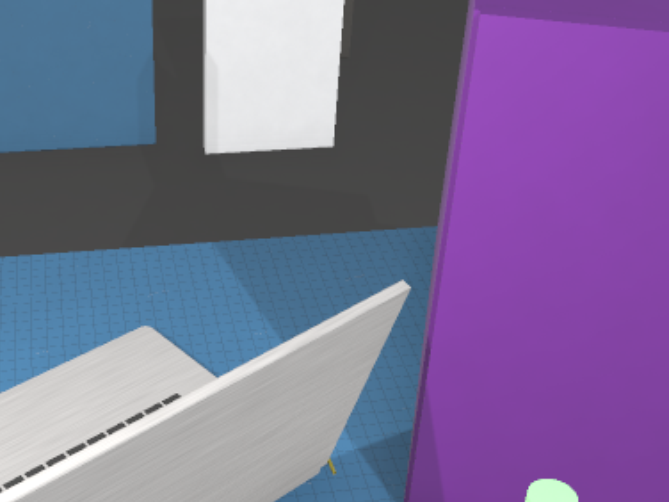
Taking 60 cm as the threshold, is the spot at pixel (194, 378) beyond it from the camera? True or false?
True
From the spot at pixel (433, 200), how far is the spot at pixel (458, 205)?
About 226.1 cm
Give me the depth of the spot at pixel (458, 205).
About 69.4 cm
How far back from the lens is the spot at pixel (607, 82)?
About 63.9 cm
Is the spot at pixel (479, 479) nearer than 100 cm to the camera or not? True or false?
True
